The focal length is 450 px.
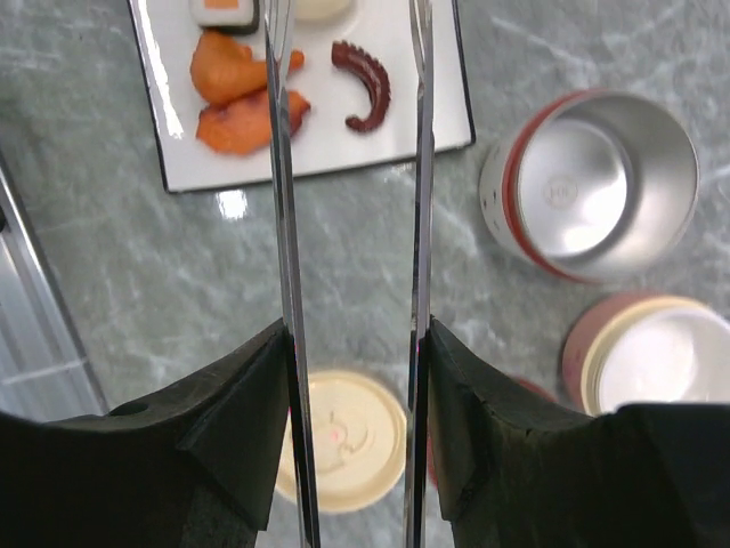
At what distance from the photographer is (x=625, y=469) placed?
0.113 feet

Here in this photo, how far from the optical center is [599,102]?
26.3 centimetres

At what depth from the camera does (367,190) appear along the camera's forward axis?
0.333m

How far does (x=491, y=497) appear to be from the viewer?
0.211 feet

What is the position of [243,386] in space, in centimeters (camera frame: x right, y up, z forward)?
(-2.7, -2.4, 9.2)

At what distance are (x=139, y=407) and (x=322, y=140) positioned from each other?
0.261 m

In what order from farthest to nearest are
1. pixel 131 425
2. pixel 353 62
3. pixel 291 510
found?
pixel 291 510 → pixel 353 62 → pixel 131 425

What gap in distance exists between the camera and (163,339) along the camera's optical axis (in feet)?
1.132

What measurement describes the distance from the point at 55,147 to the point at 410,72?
259 mm

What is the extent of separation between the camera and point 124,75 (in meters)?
0.315

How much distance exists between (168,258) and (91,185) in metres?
0.075

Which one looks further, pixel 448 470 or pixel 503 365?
pixel 503 365

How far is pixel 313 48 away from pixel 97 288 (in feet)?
0.779

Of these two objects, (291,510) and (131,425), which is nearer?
(131,425)

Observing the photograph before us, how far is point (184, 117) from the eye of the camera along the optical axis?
30.3cm

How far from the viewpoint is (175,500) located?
63 millimetres

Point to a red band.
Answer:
(517, 199)

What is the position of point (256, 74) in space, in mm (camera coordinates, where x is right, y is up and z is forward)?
(-75, 126, 286)
